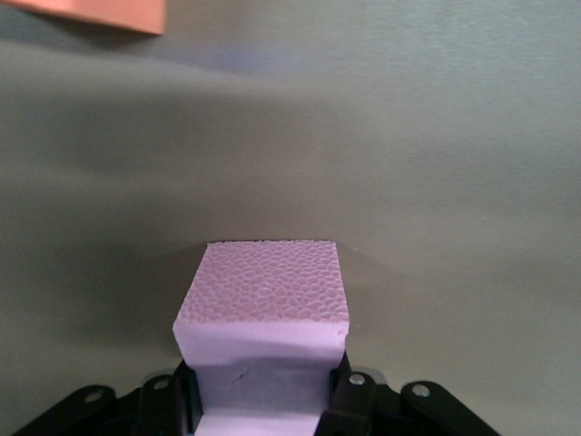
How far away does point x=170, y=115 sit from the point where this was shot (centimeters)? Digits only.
14.3
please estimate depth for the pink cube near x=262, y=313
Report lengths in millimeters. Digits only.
117
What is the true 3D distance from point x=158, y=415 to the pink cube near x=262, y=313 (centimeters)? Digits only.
4.1
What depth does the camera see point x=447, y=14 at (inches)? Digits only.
5.0
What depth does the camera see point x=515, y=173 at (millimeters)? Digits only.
148
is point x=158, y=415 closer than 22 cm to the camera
yes
